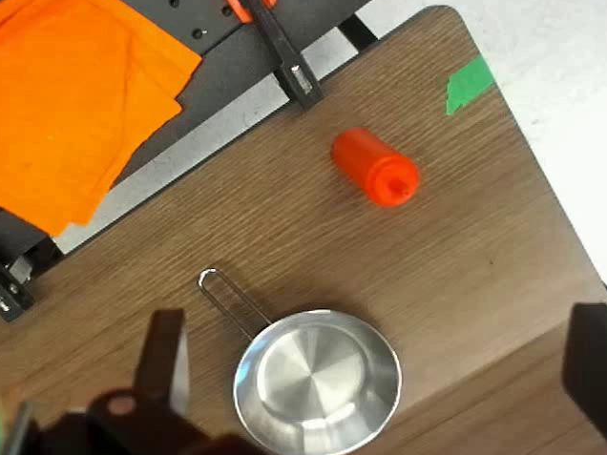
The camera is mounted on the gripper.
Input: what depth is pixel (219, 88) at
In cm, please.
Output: 49.7cm
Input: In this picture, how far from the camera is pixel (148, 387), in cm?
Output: 11.9cm
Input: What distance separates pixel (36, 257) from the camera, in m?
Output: 0.559m
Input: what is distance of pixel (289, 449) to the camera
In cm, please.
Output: 58.6cm
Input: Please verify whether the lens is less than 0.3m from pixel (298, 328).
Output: Nope
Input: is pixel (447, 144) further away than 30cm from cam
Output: Yep
